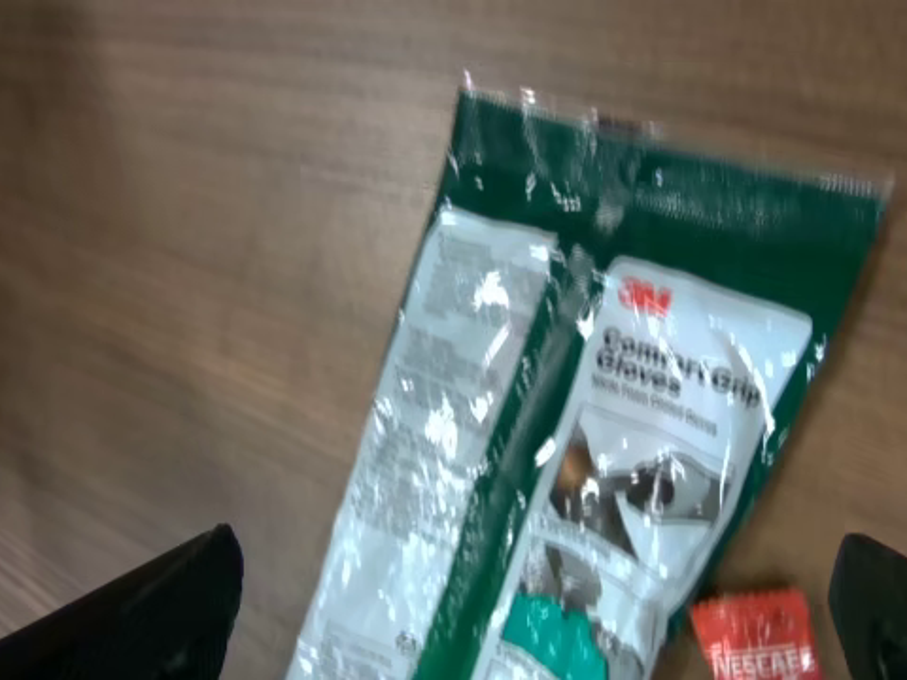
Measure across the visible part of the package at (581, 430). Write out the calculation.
Real span ≈ 13.5 cm
Edges: (382, 371), (764, 484)
Apparent span = √((764 − 382)² + (484 − 371)²) = 398 px
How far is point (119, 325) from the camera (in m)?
0.290
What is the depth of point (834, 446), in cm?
18.4
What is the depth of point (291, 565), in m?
0.251
